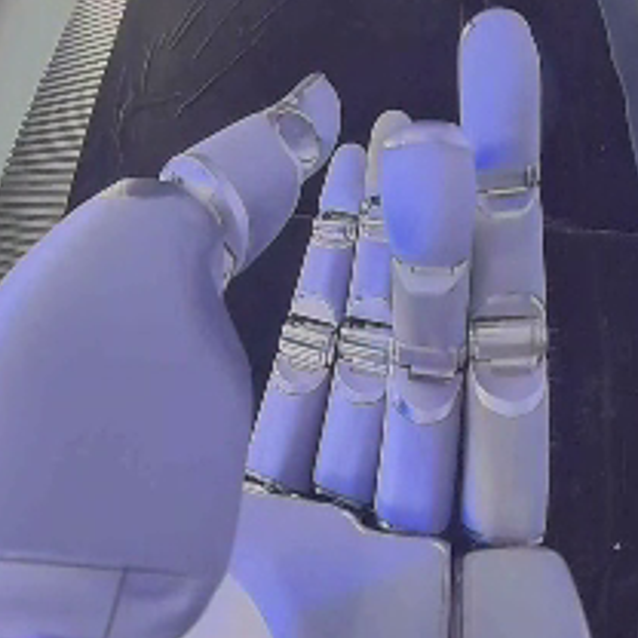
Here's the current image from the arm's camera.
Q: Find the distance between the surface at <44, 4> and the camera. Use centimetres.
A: approximately 142.8 centimetres
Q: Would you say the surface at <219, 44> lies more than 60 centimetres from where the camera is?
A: yes
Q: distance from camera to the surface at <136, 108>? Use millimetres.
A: approximately 1045 millimetres
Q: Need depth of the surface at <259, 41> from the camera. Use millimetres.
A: approximately 992 millimetres
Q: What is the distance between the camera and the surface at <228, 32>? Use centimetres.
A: approximately 103.0 centimetres
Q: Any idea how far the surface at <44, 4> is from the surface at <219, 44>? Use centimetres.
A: approximately 122.0 centimetres
